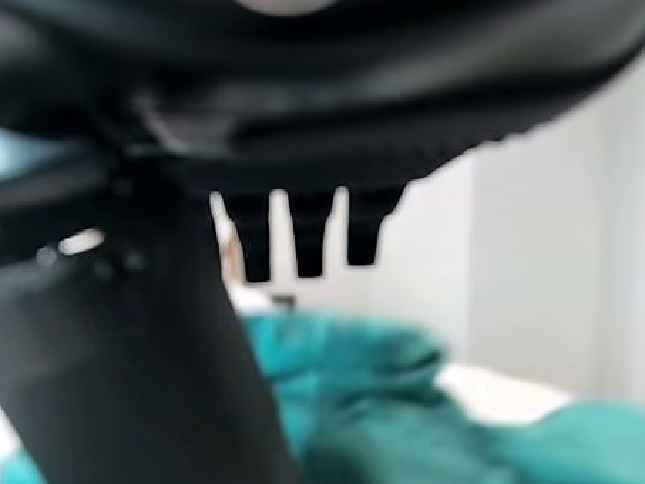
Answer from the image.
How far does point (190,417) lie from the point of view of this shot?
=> 85 millimetres
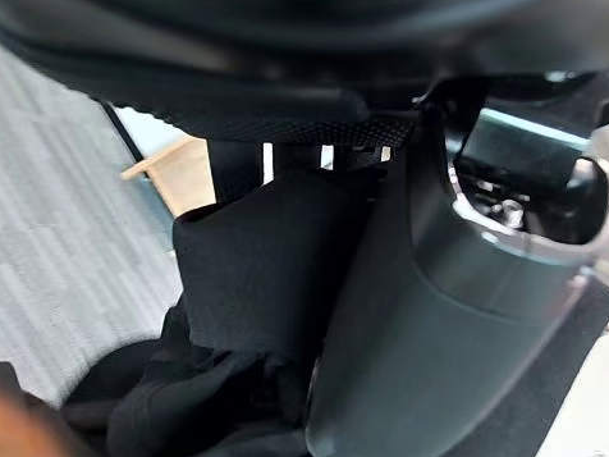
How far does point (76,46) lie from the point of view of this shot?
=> 63 millimetres
